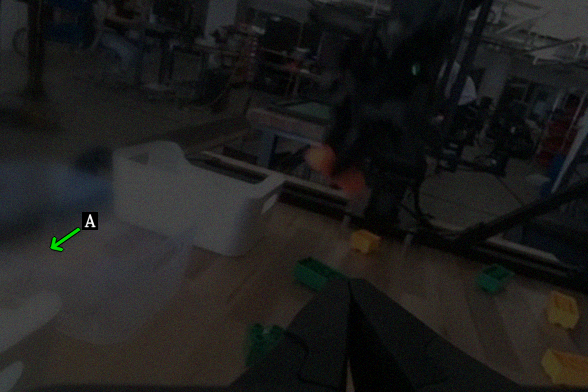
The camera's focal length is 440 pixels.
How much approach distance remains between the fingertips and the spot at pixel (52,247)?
31.4 cm
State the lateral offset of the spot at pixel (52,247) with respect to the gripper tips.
left by 27.6 cm
